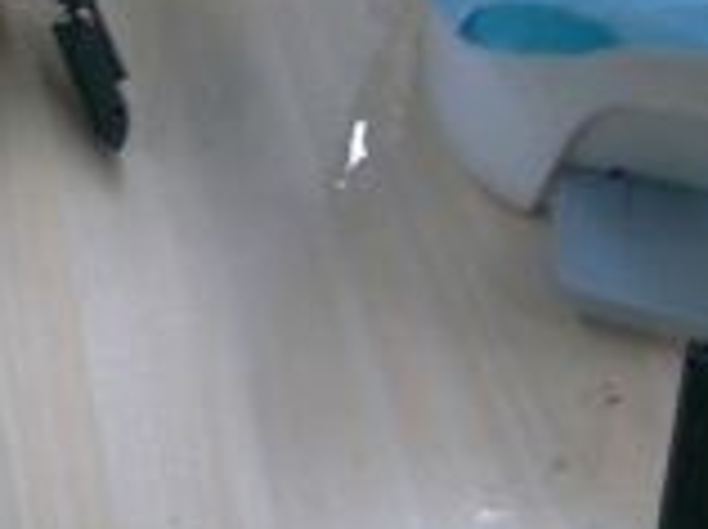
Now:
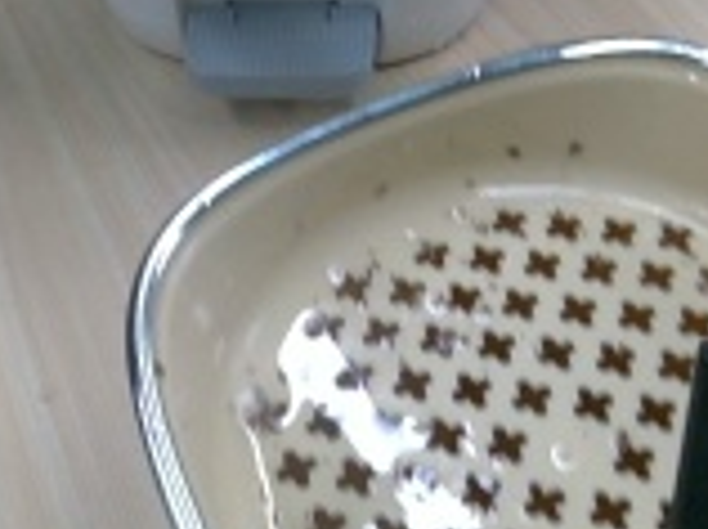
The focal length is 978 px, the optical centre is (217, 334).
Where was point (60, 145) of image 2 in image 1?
[348, 301]
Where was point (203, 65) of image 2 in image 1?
[578, 268]
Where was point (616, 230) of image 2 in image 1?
out of view
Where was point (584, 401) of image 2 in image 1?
out of view
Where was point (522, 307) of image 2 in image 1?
out of view
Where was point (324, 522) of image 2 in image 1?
out of view
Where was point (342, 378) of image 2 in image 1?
out of view
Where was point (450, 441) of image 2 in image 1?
out of view
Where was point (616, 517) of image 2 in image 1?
out of view
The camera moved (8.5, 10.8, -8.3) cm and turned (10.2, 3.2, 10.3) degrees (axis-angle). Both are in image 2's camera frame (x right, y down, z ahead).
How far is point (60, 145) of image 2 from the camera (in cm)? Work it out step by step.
Same point in image 1: (348, 301)
Lens distortion: small
With the camera's turn undone = (348, 301) rotated by (-10.2, -3.2, -10.3) degrees = (301, 457)
Shift in y = 457 − 145 = 312 px
Pixels from centre = 457 − 334 = 123 px
Depth = (focal length × move down − pixels from centre × move ahead) ÷ shift = (978 × 10.8 − 123 × (-8.3)) ÷ 312 = (10562.4 − (-1020.9)) ÷ 312 = 11583.3 ÷ 312 = 37.1 cm
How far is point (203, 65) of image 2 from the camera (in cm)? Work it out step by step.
Same point in image 1: (578, 268)
Lens distortion: small
With the camera's turn undone = (578, 268) rotated by (-10.2, -3.2, -10.3) degrees = (515, 384)
Shift in y = 384 − 65 = 319 px
Pixels from centre = 384 − 334 = 50 px
Depth = (focal length × move down − pixels from centre × move ahead) ÷ shift = (978 × 10.8 − 50 × (-8.3)) ÷ 319 = (10562.4 − (-415)) ÷ 319 = 10977.4 ÷ 319 = 34.4 cm
